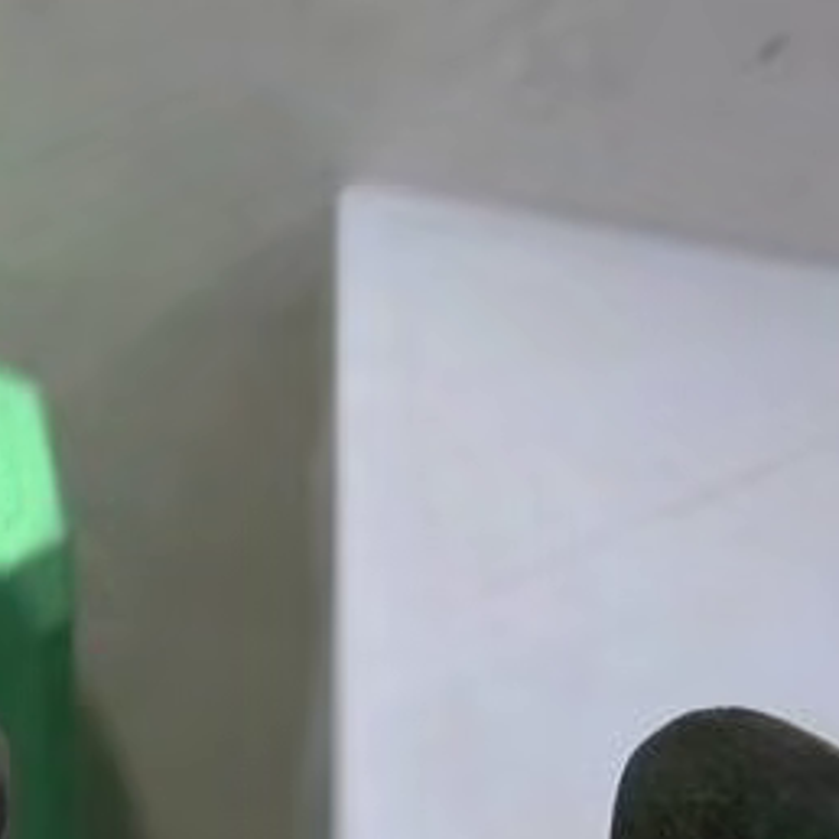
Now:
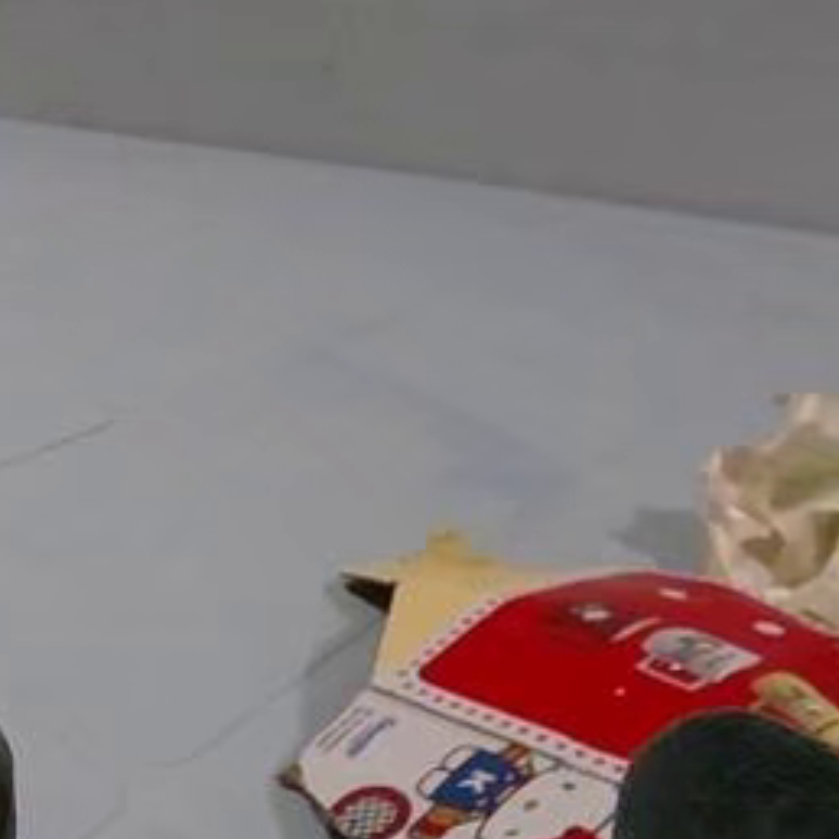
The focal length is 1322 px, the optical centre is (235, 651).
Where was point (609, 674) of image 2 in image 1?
out of view
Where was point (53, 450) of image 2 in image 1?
[755, 485]
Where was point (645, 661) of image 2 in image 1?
out of view
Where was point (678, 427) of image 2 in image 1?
out of view
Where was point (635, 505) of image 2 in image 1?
out of view
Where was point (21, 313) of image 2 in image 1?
[664, 382]
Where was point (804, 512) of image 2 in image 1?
out of view
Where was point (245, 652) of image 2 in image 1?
out of view
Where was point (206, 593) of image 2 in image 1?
out of view
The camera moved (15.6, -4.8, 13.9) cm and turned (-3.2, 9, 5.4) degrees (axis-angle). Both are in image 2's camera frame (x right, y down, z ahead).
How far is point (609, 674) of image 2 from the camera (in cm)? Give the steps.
In image 1: out of view, so can't triangulate
Depth by eye ≈ 23.5 cm
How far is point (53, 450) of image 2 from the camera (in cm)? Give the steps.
In image 1: (755, 485)
Lens distortion: small
Corrected for the turn = (755, 485) rotated by (3.2, -9, -5.4) degrees = (511, 382)
Shift in x = 511 − 53 = 458 px
Pixels from centre = 511 − 235 = 276 px
Depth = (focal length × move right − pixels from centre × move ahead) ÷ shift = (1322 × 15.6 − 276 × 13.9) ÷ 458 = (20623.2 − 3836.4) ÷ 458 = 16786.8 ÷ 458 = 36.7 cm
